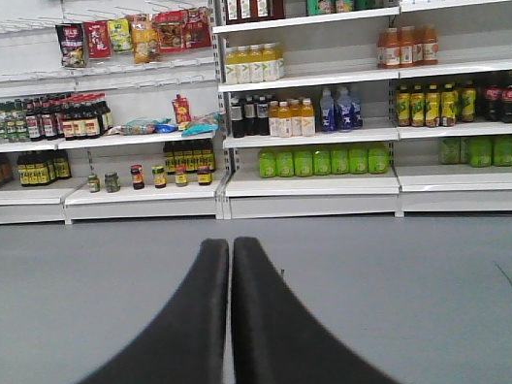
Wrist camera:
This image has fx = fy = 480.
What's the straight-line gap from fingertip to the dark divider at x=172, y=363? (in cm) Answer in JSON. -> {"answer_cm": 5.5}
